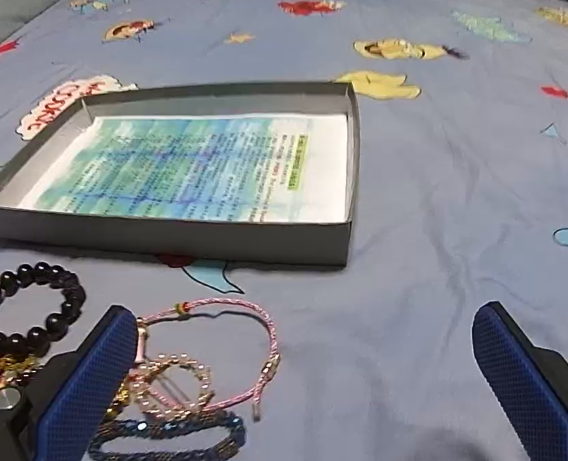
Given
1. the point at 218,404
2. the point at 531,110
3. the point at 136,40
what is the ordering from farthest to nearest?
the point at 136,40
the point at 531,110
the point at 218,404

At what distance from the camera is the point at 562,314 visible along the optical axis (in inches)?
8.01

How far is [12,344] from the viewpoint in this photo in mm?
205

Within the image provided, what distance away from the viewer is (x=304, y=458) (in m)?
0.164

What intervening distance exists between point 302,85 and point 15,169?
281 mm

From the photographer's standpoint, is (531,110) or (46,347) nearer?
(46,347)

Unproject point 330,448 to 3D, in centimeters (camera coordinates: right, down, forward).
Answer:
(1.9, 9.7, 16.6)

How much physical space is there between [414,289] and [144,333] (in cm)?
15.5

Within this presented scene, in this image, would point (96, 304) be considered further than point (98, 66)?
No

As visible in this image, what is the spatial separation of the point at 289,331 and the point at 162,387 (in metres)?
0.073

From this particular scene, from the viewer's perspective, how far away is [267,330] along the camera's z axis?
0.715 ft

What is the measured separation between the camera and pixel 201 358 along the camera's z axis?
208 mm

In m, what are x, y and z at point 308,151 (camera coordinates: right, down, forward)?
(0.020, -0.066, 0.343)

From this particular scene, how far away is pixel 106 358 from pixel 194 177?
0.833ft

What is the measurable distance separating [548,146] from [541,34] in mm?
434

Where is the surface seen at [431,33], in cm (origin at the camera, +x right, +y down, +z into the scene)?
(23.2, -30.8, 57.7)

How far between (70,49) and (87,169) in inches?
16.78

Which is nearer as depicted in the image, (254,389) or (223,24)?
(254,389)

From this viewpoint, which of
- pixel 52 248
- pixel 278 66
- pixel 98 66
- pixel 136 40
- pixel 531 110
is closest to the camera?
pixel 52 248

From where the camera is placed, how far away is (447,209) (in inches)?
11.01

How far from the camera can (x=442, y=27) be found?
602 millimetres

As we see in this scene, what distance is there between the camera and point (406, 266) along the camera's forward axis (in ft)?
0.807

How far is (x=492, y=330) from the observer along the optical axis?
0.315ft
